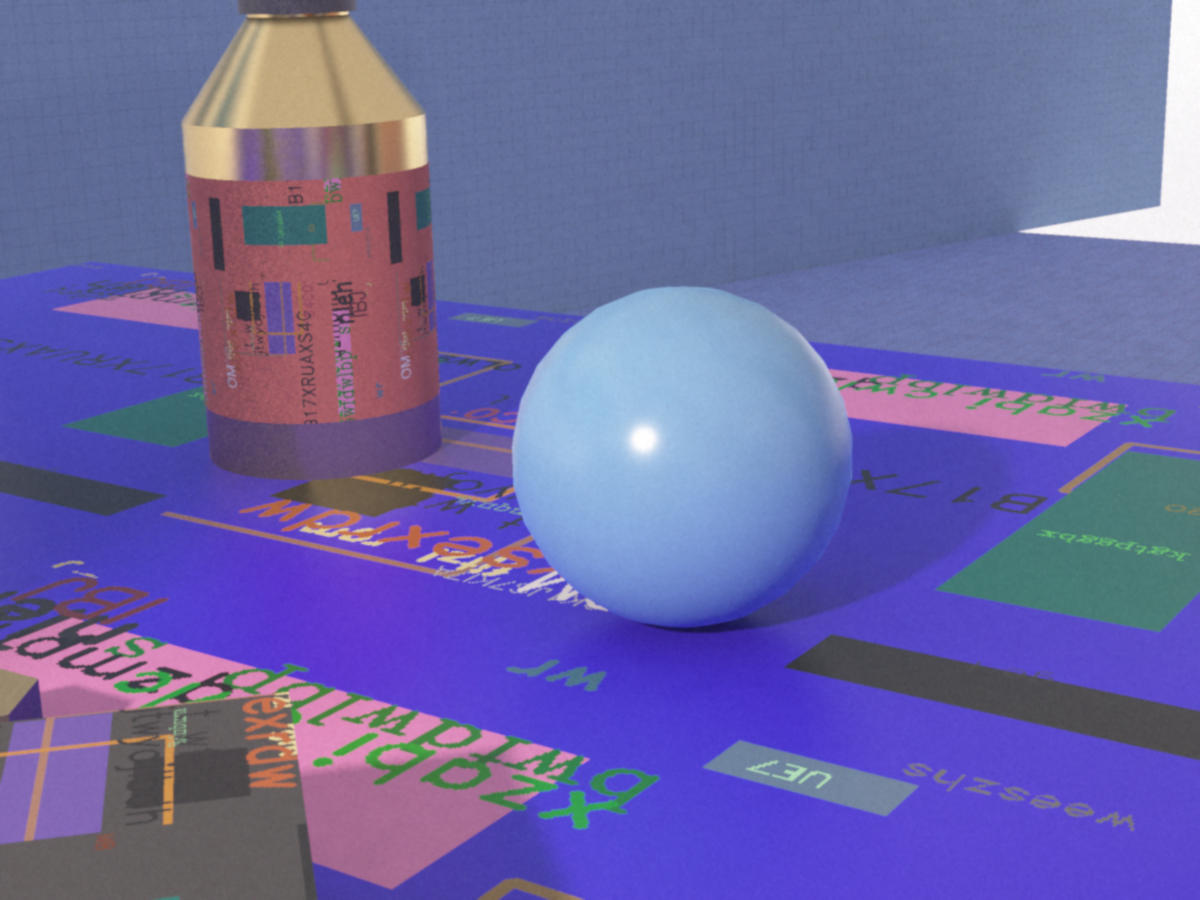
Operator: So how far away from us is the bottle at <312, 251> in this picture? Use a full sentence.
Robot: In this image, the depth of the bottle at <312, 251> is roughly 0.45 metres.
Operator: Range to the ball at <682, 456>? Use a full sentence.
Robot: Seen from the camera, the ball at <682, 456> lies at a depth of 0.32 metres.
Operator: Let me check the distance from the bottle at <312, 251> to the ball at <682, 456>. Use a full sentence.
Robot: The estimated distance from the ball at <682, 456> to the bottle at <312, 251> is 0.16 metres.
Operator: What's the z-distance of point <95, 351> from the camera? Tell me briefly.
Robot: The picture puts point <95, 351> at a depth of 0.62 metres.
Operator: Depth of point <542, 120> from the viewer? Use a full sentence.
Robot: The distance from the camera to point <542, 120> comes out to 3.84 metres.
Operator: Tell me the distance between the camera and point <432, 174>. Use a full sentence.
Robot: The estimated depth of point <432, 174> from the camera is 3.69 metres.
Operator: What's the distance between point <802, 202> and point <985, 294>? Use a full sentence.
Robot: Measured in 3D, the distance from point <802, 202> to point <985, 294> is 0.55 metres.
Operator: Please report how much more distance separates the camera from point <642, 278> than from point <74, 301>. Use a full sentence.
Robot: Measured from the camera, point <642, 278> sits behind point <74, 301> by 3.39 metres.
